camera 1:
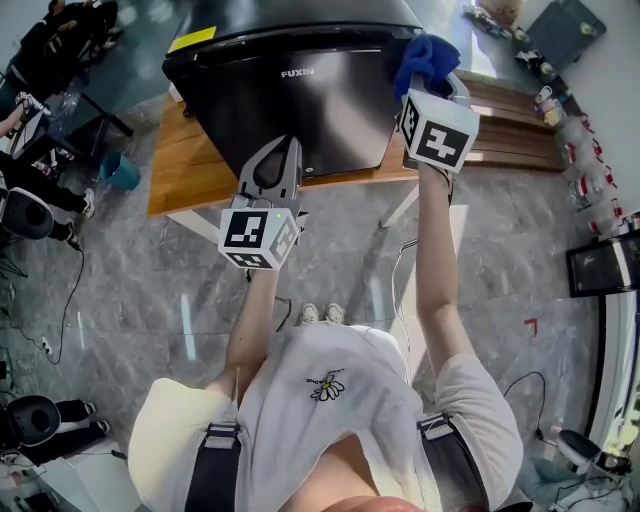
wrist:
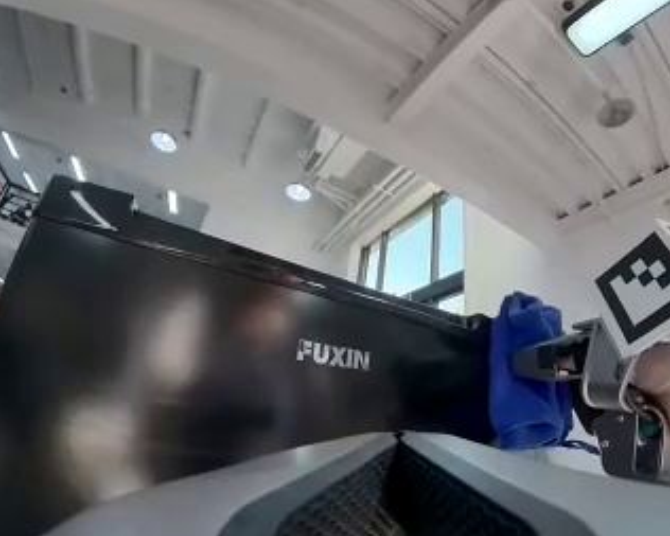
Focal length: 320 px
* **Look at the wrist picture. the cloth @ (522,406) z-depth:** 0.23 metres.
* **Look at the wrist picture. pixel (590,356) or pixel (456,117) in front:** Pixel (590,356).
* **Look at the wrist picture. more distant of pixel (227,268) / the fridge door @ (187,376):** Pixel (227,268).
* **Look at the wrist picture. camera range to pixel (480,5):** 1.22 metres.
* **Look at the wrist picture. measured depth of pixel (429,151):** 1.96 metres.
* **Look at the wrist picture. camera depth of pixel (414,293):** 5.06 metres.
